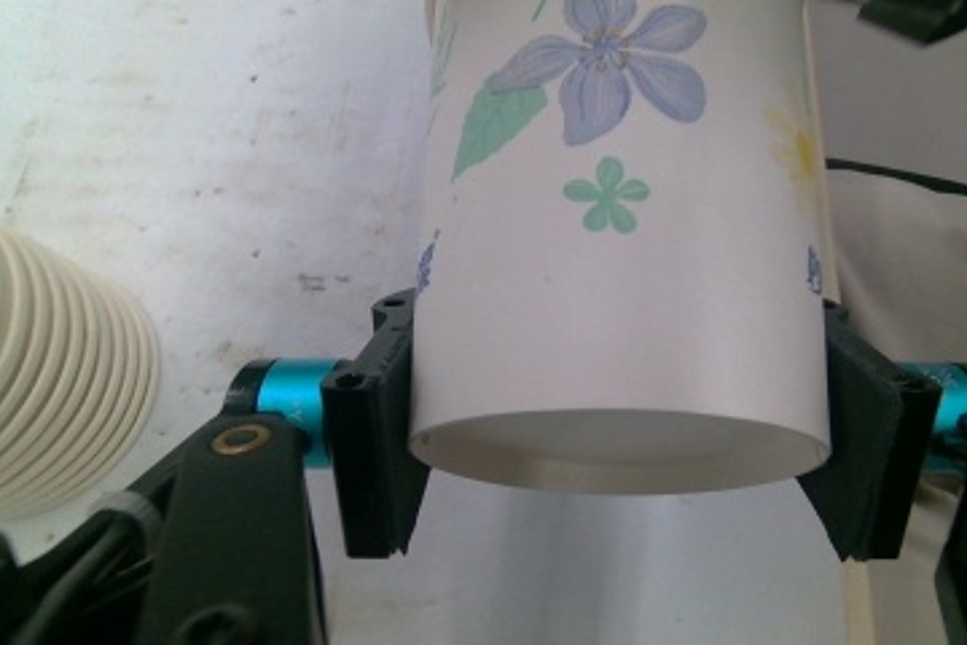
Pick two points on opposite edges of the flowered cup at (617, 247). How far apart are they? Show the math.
True span ≈ 4.8 cm
Edges: (423, 247), (825, 247)
Apparent span = 825 - 423 = 402 px
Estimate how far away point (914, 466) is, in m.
0.07
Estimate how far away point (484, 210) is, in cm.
6.2
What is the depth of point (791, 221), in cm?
6.4
